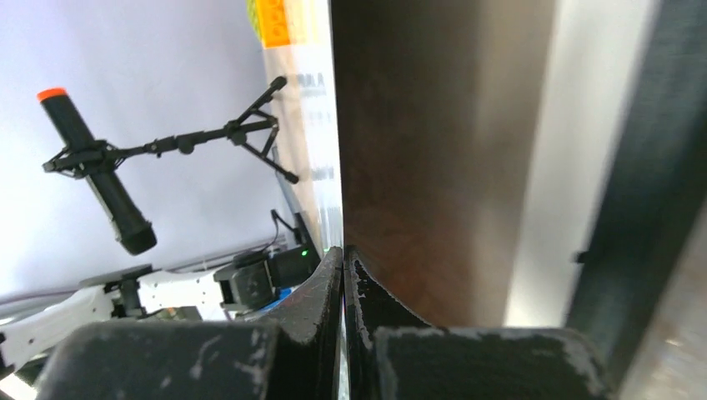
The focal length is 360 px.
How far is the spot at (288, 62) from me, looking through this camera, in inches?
17.4 in.
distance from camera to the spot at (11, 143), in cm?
61.1 cm.
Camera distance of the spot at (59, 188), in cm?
68.6 cm.
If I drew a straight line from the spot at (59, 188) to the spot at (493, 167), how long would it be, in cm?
82.7 cm.
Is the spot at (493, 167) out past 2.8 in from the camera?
Yes.
